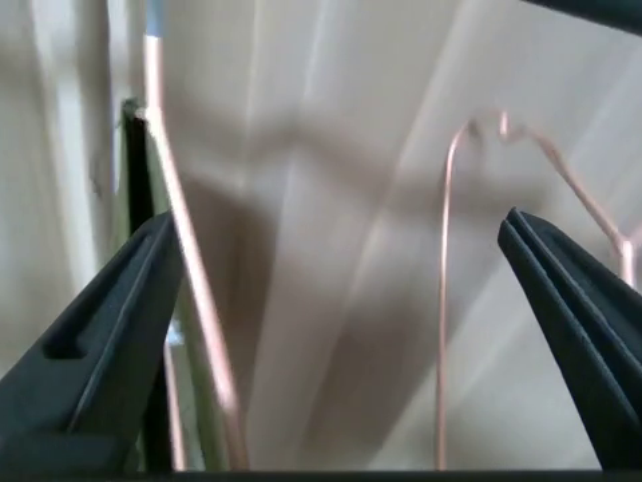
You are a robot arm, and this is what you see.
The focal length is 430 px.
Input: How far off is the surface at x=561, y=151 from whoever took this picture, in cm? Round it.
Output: 38 cm.
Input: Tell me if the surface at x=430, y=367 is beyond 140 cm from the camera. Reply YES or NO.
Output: NO.
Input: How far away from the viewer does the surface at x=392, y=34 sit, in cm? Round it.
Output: 32 cm.
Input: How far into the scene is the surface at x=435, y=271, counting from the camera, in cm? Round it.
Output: 47 cm.
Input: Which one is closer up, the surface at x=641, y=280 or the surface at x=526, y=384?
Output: The surface at x=641, y=280.
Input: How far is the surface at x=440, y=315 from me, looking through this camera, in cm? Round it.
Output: 52 cm.
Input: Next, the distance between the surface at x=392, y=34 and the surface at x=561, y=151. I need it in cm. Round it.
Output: 18 cm.
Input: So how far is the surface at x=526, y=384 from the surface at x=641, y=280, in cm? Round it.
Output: 20 cm.
